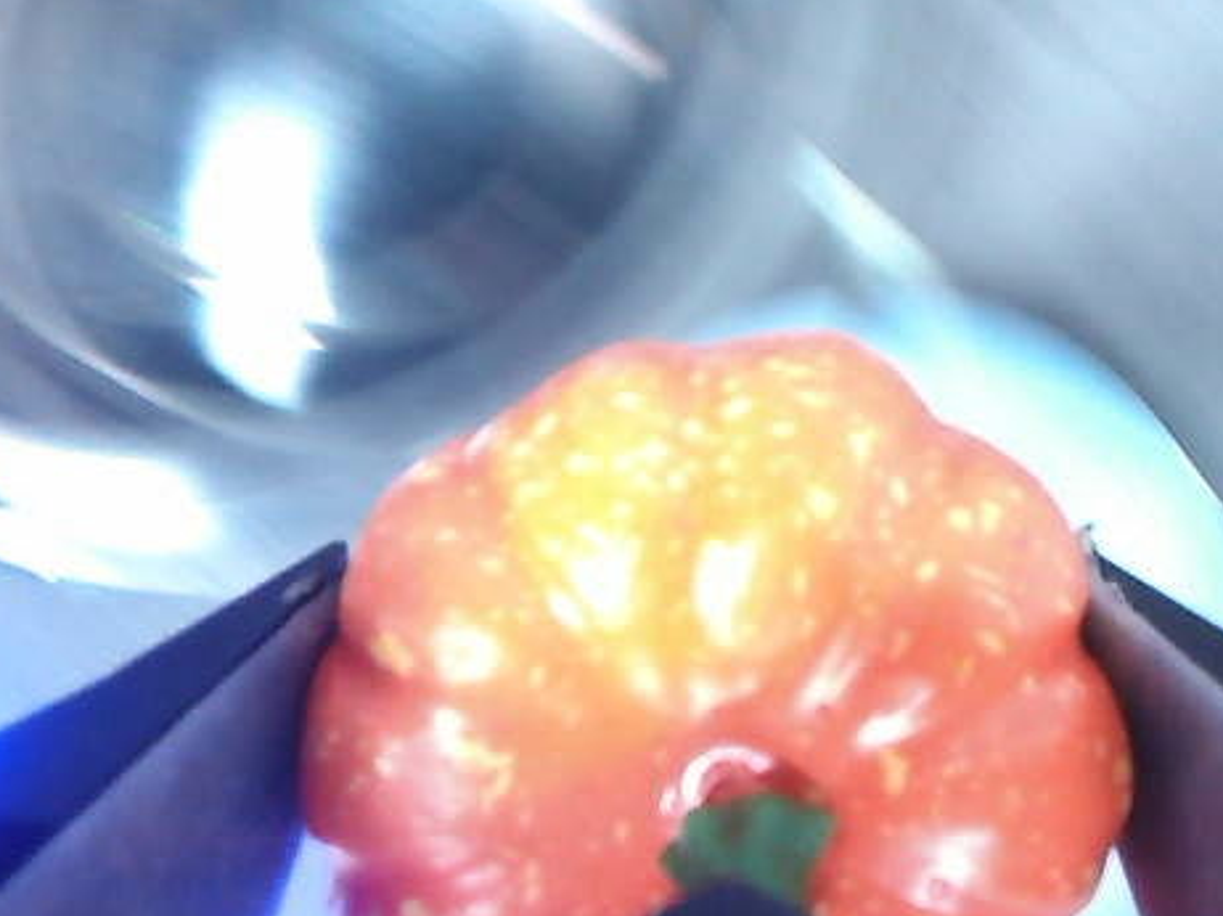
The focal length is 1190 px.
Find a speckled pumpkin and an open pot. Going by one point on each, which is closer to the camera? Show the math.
Speckled pumpkin: pixel (716, 641), depth ≈ 10.5 cm
Open pot: pixel (348, 141), depth ≈ 32.1 cm
Comparison: 10.5 < 32.1
Answer: speckled pumpkin
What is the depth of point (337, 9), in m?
0.32
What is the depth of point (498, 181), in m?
0.33
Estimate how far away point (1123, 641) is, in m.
0.12
